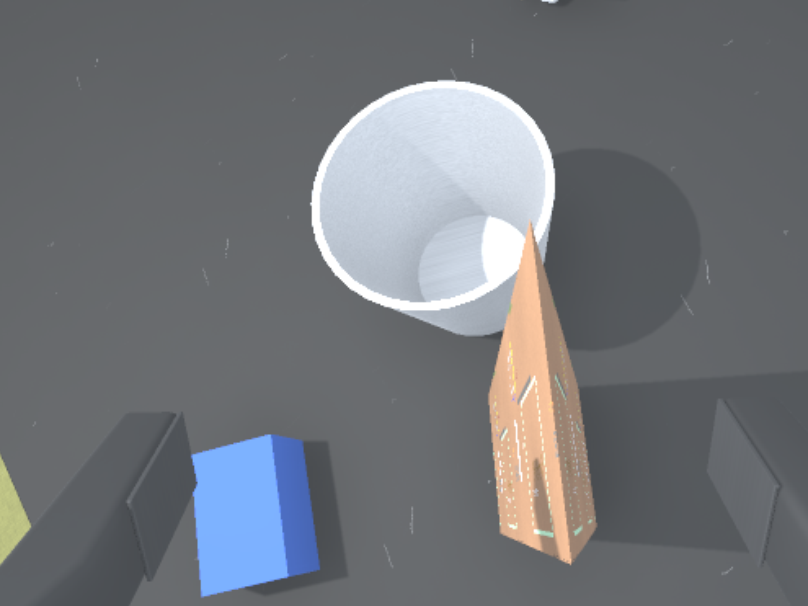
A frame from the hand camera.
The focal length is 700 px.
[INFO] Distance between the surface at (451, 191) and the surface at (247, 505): 16.0 cm
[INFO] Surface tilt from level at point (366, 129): 81 deg
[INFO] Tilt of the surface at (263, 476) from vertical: 90 deg
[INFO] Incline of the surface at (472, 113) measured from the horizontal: 82 deg
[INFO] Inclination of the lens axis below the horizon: 67 deg
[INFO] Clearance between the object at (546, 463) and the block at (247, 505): 8.1 cm
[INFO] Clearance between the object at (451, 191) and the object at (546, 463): 1.8 cm
